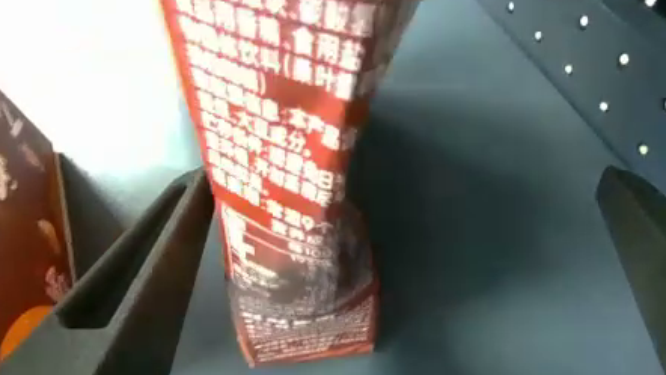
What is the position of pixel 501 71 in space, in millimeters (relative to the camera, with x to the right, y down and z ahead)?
(84, -58, 243)

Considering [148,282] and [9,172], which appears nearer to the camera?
[148,282]

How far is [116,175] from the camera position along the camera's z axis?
23.7cm

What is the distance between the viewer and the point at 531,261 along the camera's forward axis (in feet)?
0.608

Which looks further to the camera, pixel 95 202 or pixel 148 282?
pixel 95 202

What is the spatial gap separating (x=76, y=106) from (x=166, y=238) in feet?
0.674

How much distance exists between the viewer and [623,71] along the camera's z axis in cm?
18.7

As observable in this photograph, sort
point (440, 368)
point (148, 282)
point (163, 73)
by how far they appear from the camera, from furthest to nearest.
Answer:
point (163, 73) → point (440, 368) → point (148, 282)

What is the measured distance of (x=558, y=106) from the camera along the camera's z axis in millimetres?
226

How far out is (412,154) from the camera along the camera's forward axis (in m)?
0.223

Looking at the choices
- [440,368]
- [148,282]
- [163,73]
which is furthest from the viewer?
[163,73]

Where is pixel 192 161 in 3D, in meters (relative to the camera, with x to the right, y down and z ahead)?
(-0.065, -0.012, 0.234)

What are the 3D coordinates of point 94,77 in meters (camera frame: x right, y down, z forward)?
(-0.131, -0.060, 0.281)

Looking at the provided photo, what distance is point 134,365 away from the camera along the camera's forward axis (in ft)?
0.277

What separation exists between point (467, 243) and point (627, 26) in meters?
0.101

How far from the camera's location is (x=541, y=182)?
0.666 feet

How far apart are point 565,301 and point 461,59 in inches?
5.29

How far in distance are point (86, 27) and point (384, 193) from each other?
218 mm

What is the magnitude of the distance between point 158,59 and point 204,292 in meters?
0.148

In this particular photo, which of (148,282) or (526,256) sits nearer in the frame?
(148,282)

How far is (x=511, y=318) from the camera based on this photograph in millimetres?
175

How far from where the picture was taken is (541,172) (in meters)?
0.206
